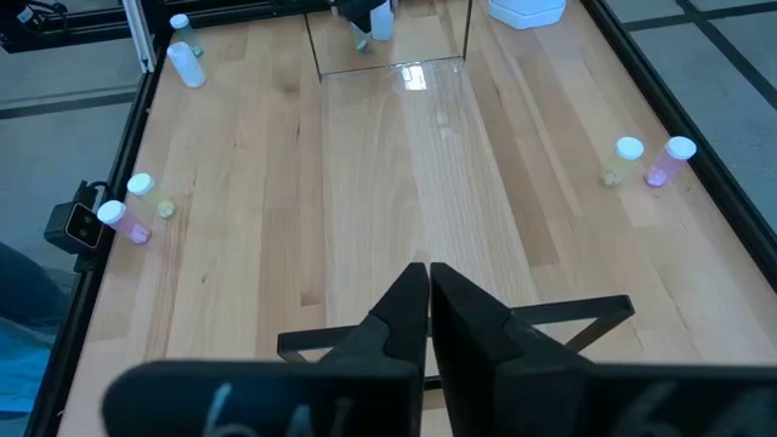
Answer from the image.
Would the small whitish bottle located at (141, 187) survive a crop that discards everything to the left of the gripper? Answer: no
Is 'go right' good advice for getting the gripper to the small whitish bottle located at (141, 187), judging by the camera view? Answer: no
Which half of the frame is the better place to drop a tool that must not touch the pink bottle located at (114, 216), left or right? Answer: right
